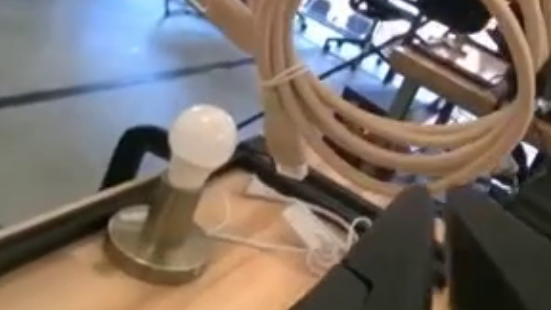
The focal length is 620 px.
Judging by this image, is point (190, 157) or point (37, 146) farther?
point (37, 146)

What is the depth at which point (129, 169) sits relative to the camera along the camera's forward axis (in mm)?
754

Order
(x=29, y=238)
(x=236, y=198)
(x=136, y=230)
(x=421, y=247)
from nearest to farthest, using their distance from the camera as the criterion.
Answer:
(x=421, y=247), (x=29, y=238), (x=136, y=230), (x=236, y=198)

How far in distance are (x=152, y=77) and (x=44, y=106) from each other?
30.95 inches

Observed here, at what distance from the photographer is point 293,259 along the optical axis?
0.687 meters

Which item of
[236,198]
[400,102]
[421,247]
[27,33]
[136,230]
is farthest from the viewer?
[27,33]

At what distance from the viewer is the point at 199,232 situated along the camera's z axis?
25.32 inches

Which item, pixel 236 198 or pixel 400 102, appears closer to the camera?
pixel 236 198

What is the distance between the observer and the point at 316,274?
0.675 m

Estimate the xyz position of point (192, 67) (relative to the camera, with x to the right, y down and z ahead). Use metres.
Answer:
(-0.478, -0.525, 3.809)

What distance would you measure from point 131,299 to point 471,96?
1586mm

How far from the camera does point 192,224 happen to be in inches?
25.57

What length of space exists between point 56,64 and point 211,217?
2705mm

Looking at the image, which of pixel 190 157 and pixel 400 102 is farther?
pixel 400 102

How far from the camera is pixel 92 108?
291.3cm

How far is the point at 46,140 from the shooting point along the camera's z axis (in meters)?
2.534

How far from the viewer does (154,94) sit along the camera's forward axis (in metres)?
3.282

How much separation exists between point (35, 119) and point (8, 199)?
1.910 ft

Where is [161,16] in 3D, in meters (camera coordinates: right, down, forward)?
(-0.773, -0.975, 4.463)

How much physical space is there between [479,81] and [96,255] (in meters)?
1.659

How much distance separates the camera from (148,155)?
743 millimetres

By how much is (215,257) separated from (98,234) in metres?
0.110

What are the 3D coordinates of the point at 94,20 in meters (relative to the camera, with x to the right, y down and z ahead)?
(-1.058, -0.814, 3.886)
